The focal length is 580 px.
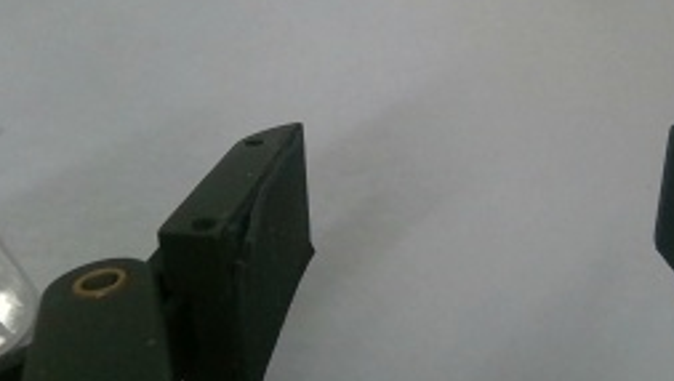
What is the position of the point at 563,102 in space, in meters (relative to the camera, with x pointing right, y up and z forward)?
(0.074, 0.029, 0.180)

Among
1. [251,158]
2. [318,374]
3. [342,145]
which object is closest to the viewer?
[251,158]

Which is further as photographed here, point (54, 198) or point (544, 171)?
point (544, 171)

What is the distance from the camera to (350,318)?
0.462ft

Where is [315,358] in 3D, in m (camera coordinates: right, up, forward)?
(-0.004, -0.038, 0.136)

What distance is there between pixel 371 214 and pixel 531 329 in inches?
2.06

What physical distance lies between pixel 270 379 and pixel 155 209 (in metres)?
0.046

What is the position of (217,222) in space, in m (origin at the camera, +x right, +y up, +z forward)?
(-0.014, -0.004, 0.074)

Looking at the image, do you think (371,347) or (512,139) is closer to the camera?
(371,347)

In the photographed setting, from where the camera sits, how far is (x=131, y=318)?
2.59 inches

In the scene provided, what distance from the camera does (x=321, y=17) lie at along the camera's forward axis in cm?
16.9

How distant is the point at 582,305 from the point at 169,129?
119mm

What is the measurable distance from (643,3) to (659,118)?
0.052 metres

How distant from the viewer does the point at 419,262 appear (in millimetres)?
149

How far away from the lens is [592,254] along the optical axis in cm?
16.2

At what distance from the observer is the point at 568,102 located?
0.592 ft

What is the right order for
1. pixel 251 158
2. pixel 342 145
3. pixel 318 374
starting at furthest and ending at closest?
pixel 342 145
pixel 318 374
pixel 251 158

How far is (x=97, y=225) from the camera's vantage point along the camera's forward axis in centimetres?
13.6

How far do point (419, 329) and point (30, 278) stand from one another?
0.279 feet

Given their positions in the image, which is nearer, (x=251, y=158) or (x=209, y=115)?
(x=251, y=158)

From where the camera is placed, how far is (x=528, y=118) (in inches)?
6.85

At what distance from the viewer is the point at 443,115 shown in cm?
16.7

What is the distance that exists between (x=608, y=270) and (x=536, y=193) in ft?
0.102
